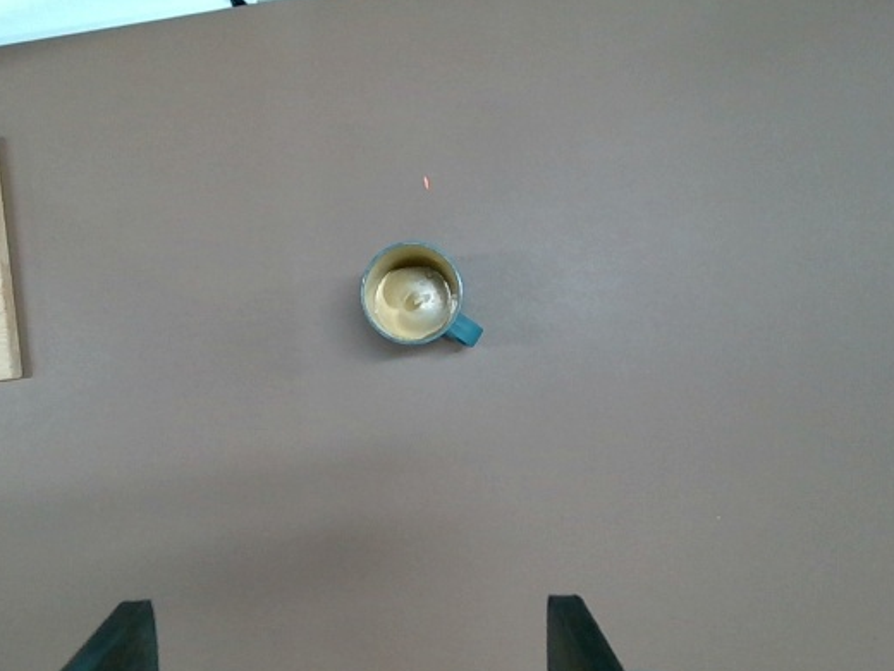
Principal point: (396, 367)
Measured from the camera, what are the coordinates of the cup along x right, y down, z forward? Please use centimetres.
(1.6, -7.1, 62.5)

